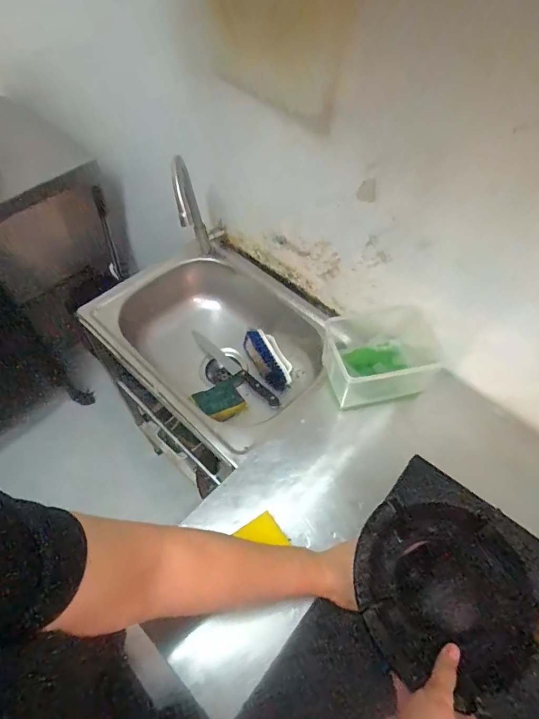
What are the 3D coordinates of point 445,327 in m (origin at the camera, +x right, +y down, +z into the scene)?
(0.286, -0.053, 0.679)

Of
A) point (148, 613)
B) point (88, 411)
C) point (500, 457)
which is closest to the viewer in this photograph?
point (148, 613)

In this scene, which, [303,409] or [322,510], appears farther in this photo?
[303,409]

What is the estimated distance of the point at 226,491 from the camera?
614 millimetres

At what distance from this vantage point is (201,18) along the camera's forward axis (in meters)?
0.569

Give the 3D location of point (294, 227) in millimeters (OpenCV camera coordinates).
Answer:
(48, -253, 799)

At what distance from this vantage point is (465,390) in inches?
27.16

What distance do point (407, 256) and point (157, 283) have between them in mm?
582

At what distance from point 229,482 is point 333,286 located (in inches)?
16.77

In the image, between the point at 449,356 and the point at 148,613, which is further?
the point at 449,356

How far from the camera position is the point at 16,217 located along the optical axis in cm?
113.1

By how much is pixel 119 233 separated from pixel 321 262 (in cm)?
85.7

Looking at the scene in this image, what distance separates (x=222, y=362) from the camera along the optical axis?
3.291 feet

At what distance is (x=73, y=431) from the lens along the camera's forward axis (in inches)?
64.01

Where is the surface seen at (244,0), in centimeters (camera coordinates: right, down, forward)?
(-3.6, -52.0, 60.3)

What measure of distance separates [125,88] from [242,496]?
29.63 inches

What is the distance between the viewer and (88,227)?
129.7 cm

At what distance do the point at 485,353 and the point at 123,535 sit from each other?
58.2 centimetres

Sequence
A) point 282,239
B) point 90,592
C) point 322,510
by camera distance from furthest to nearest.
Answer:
point 282,239 > point 322,510 > point 90,592

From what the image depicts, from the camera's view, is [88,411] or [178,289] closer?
[178,289]

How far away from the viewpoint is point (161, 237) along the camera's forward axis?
141.5cm

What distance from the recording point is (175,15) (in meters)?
0.521

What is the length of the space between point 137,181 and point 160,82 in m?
0.517
